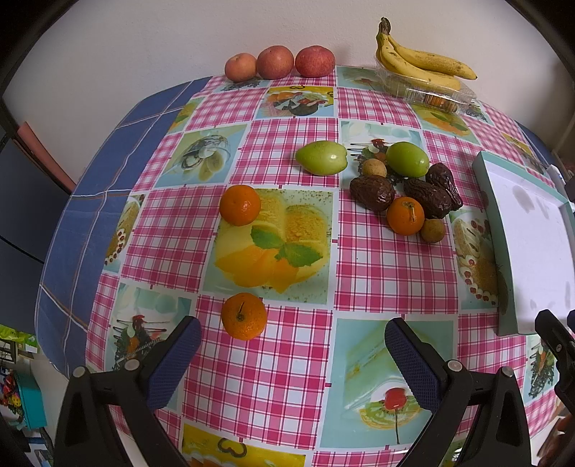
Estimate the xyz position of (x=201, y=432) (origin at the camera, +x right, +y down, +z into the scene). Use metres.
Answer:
(-0.081, 0.163, 0.138)

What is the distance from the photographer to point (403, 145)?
19.3 centimetres

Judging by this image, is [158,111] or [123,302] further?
[158,111]

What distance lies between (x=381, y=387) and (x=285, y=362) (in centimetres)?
8.2

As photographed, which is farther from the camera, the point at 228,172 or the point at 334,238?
the point at 228,172

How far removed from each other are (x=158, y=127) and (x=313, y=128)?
310 mm

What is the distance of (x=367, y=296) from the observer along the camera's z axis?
0.574 feet

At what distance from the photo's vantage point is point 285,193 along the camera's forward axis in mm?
223

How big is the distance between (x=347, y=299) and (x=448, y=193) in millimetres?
152

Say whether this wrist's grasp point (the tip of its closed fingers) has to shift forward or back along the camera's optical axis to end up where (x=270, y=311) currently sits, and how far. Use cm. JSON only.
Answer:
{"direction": "forward", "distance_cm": 4.9}

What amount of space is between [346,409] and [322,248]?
141 millimetres

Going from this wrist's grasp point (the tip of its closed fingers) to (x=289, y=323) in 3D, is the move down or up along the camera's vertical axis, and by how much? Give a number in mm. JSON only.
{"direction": "down", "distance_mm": 22}

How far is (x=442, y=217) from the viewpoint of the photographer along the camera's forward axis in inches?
6.87

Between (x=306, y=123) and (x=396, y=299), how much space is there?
0.245 metres

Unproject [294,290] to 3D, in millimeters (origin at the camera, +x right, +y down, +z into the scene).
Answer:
(3, 32, 184)

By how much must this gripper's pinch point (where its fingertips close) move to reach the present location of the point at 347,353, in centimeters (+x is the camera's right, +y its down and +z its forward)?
(4.5, 4.5, 2.8)

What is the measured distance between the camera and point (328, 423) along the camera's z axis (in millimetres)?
136

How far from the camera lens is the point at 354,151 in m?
0.238

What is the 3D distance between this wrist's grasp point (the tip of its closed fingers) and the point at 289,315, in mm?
49

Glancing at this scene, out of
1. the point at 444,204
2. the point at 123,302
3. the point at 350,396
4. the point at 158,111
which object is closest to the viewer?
the point at 350,396

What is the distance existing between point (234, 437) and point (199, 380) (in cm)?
6.0

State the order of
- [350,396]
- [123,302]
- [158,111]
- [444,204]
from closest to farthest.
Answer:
[350,396], [444,204], [123,302], [158,111]

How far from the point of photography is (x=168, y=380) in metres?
0.067

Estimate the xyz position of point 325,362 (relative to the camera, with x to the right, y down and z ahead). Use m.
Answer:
(0.027, 0.087, 0.158)

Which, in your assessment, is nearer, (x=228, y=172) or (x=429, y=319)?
(x=429, y=319)

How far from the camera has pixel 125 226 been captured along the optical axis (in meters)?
0.237

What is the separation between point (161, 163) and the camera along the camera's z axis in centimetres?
27.3
